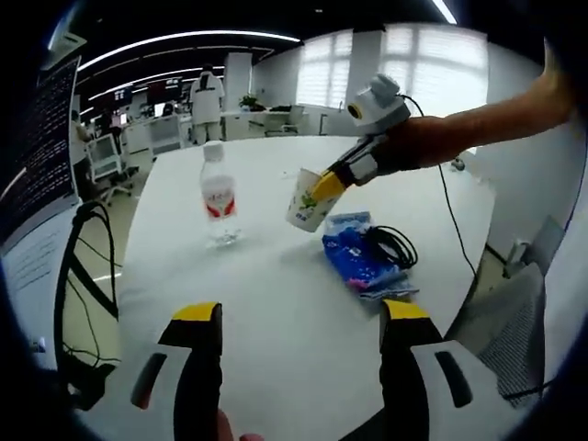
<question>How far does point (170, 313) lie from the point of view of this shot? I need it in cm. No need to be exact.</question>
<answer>20 cm</answer>
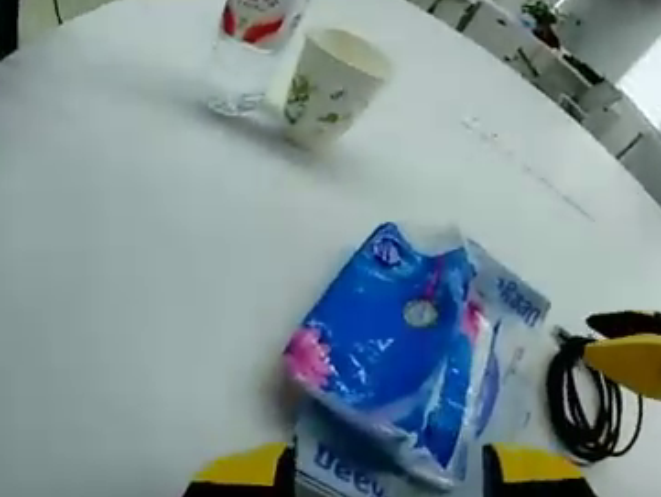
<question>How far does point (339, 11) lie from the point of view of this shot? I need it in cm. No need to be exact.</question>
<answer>55 cm</answer>
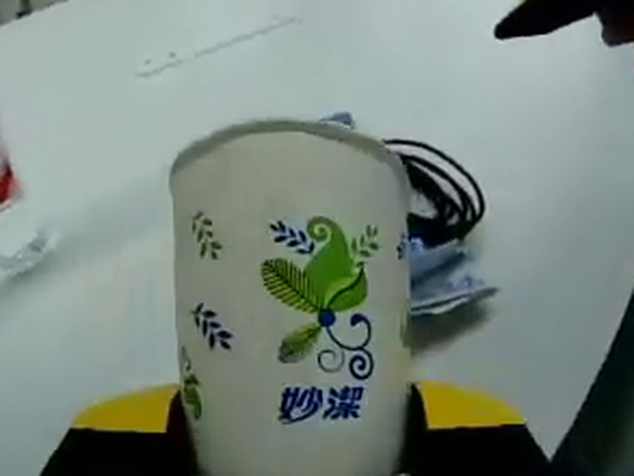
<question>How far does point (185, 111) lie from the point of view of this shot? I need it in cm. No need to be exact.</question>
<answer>46 cm</answer>
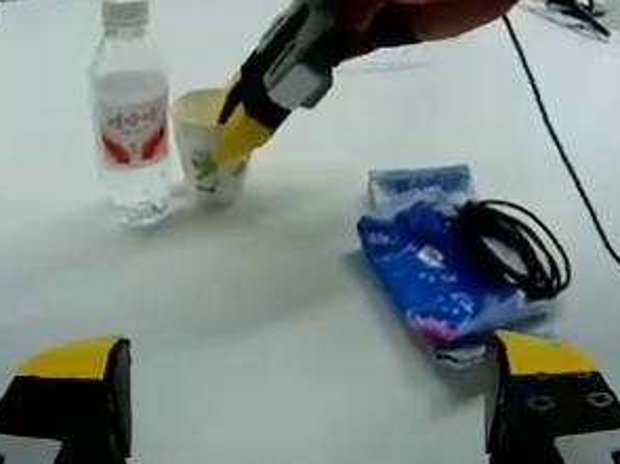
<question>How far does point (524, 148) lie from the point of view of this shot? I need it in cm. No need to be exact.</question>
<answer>52 cm</answer>
